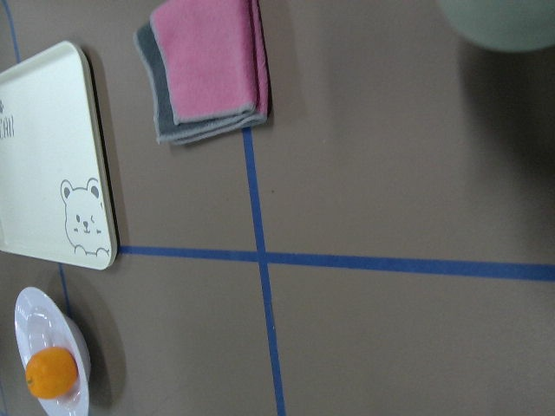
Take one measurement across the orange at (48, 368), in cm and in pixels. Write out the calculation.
Physical size ≈ 7.0 cm
Endpoints: (42, 350), (59, 395)
Apparent size = sqrt((59 - 42)^2 + (395 - 350)^2) = 48 px
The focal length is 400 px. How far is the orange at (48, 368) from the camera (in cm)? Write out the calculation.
Depth = focal length * physical size / apparent size = 400 * 7.0 / 48 = 58.3 cm
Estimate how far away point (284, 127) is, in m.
0.31
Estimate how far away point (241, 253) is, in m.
0.37
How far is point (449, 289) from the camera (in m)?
0.26
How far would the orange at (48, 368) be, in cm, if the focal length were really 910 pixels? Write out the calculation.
Depth = focal length * physical size / apparent size = 910 * 7.0 / 48 = 132.7 cm
